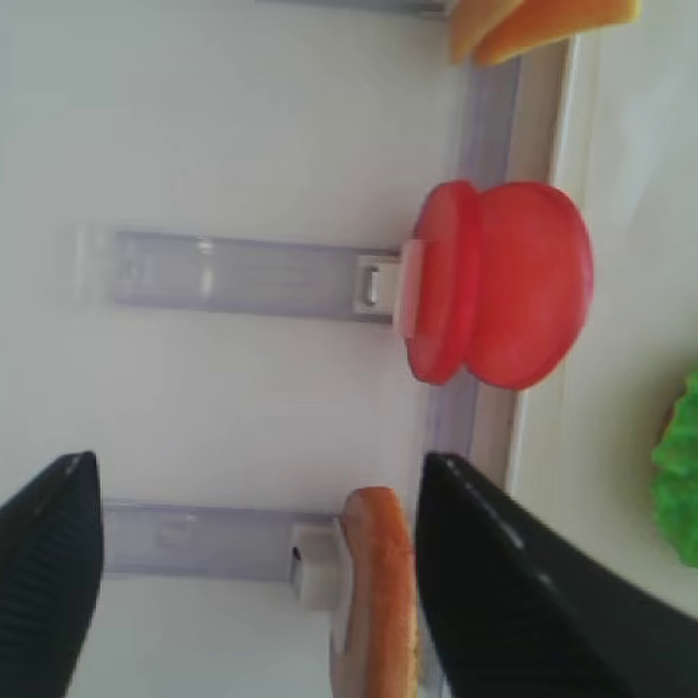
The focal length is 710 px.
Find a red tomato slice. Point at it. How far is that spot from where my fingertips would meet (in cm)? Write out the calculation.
Where the fingertips would meet: pixel (262, 481), depth ≈ 12.1 cm
Red tomato slice: pixel (450, 218), depth ≈ 25.5 cm
Ahead = object depth − fingertip depth = 25.5 − 12.1 = 13.4 cm
Right of the fingertips ≈ 6.8 cm
Down from the fingertips ≈ -6.3 cm
Distance = √(ahead² + right² + down²) = √(13.4² + 6.8² + (-6.3)²) = 16.3 cm
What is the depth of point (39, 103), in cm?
31.4
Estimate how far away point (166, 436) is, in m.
0.331
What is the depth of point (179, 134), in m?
0.318
